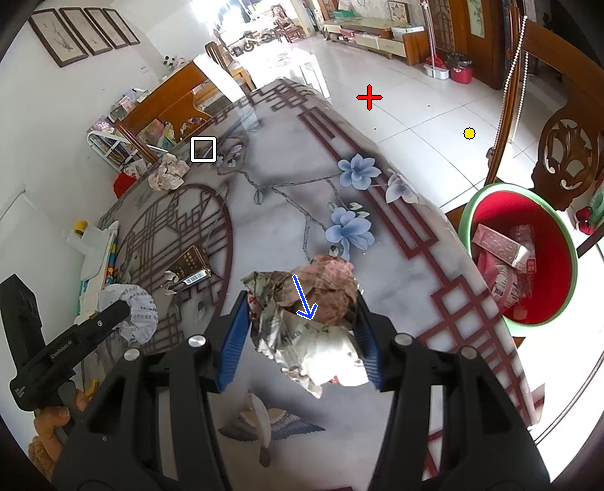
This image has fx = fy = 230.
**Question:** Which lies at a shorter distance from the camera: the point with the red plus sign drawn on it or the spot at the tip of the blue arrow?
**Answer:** Of the spot at the tip of the blue arrow and the point with the red plus sign drawn on it, the one nearer the lens is the spot at the tip of the blue arrow.

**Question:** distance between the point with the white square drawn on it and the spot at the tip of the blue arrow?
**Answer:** distance from the point with the white square drawn on it to the spot at the tip of the blue arrow is roughly 54.4 centimeters

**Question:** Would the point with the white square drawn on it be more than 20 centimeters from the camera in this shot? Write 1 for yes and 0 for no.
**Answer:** 1

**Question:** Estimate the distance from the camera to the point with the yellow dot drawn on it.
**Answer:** The distance between the camera and the point with the yellow dot drawn on it comes out to 109.5 centimeters.

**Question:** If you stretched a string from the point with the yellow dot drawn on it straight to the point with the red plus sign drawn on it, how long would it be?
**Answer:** Measured point to point, the point with the yellow dot drawn on it and the point with the red plus sign drawn on it are 87.5 centimeters apart.

